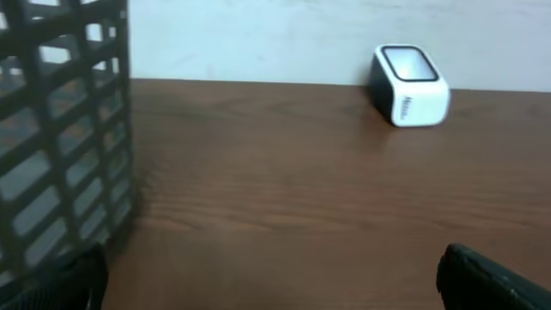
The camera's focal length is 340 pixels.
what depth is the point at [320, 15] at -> I'd say 54.0 centimetres.
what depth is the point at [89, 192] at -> I'd say 21.4 centimetres.
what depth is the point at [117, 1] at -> I'd say 19.8 centimetres.
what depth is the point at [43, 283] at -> I'd say 7.3 centimetres.
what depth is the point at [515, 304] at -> I'd say 6.7 centimetres.
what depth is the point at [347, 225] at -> I'd say 33.8 centimetres.
